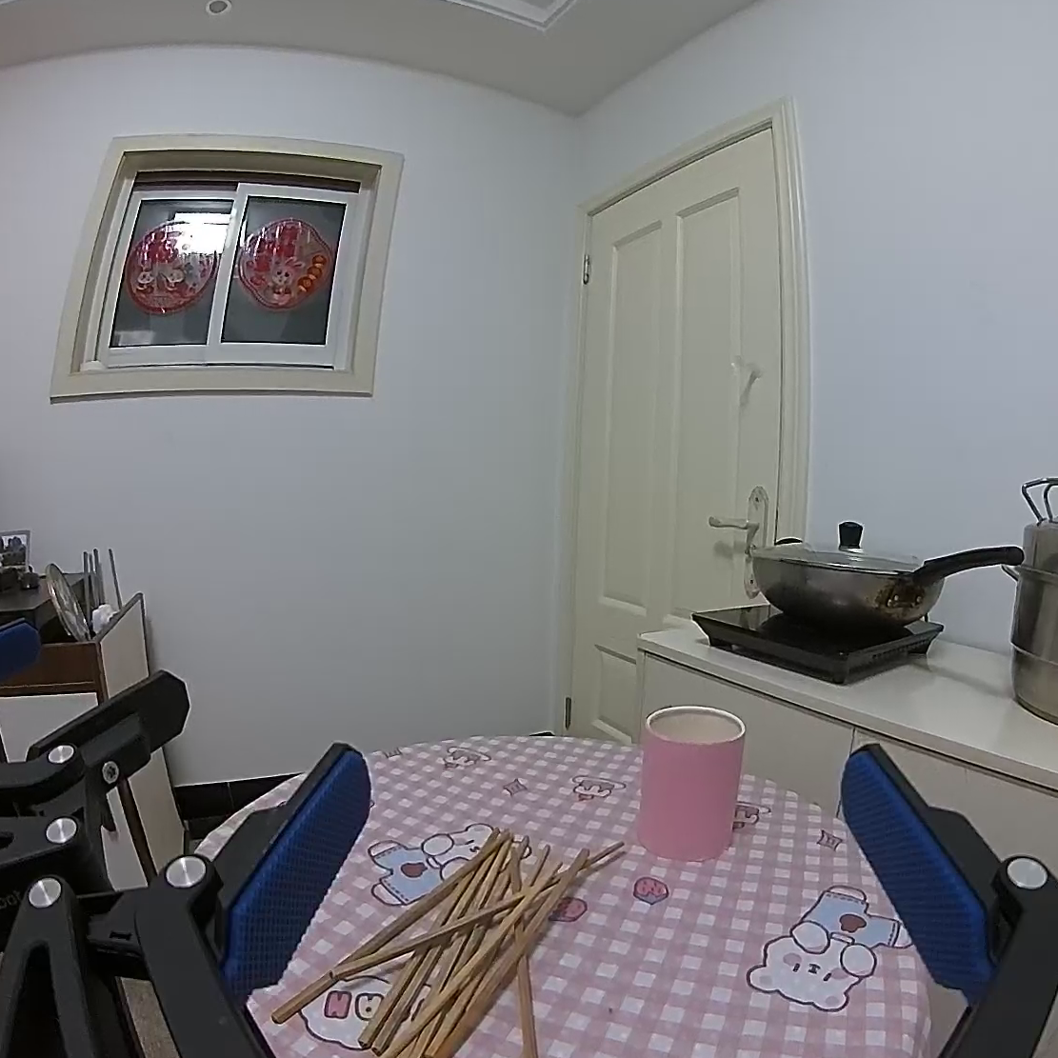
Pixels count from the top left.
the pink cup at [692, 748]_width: 7.7 centimetres
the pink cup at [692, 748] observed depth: 41.8 centimetres
